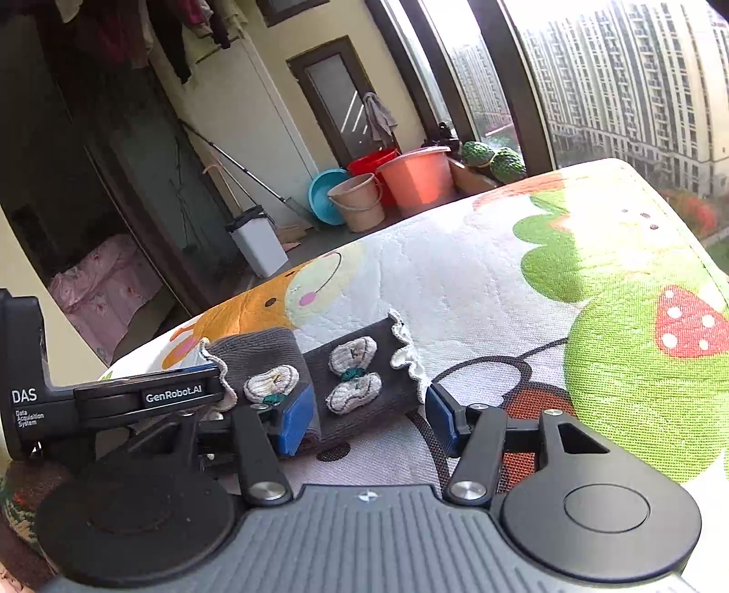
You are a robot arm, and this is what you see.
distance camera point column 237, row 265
2099 millimeters
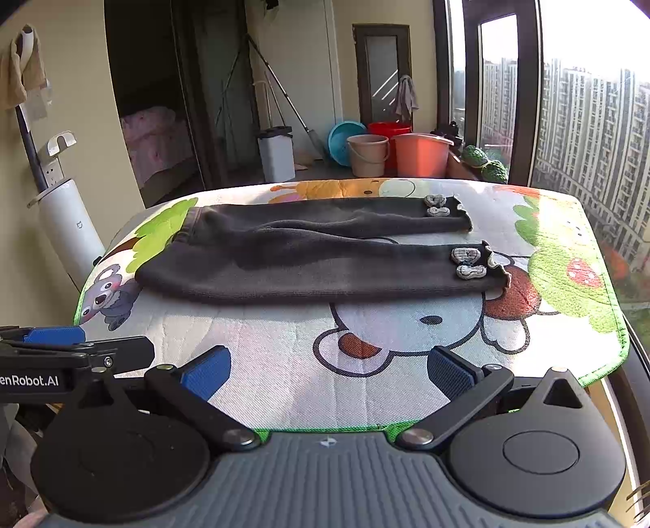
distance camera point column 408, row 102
1975 millimeters
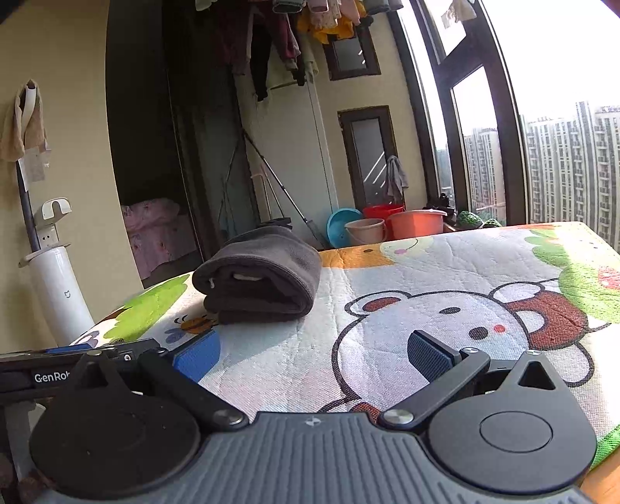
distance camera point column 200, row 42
1329 millimeters
